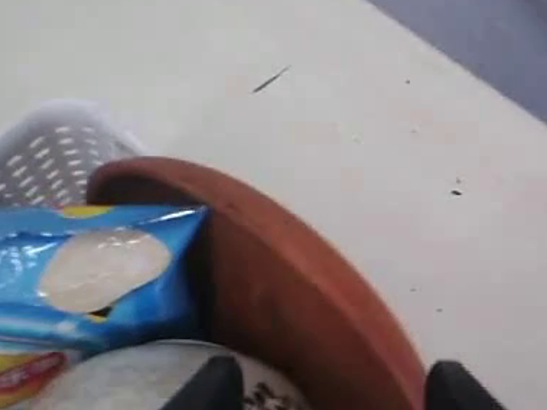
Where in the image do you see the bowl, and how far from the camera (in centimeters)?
(94, 402), 19.5 centimeters

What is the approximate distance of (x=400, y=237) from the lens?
0.326m

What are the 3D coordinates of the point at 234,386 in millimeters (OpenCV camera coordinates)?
(-6, 27, 104)

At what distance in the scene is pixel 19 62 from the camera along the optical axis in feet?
1.135

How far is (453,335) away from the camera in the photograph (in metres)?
0.312

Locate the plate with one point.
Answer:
(289, 303)

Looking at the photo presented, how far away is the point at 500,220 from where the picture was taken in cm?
33.2

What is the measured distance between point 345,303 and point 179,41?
8.89 inches

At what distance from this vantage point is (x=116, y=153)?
25.2cm

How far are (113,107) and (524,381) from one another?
225 millimetres

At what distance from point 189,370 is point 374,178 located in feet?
0.534

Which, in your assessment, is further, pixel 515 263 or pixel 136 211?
pixel 515 263

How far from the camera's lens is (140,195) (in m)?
0.204

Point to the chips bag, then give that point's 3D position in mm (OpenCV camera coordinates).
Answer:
(0, 311), at (-74, 29, 198)

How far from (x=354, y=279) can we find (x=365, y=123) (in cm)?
18.4

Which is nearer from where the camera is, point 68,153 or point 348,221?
point 68,153

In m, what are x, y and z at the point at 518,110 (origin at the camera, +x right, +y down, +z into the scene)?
(0.123, -0.048, 0.354)

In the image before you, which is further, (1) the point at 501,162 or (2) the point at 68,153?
(1) the point at 501,162

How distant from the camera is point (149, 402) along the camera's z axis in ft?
0.624

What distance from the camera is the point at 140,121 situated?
0.340 meters
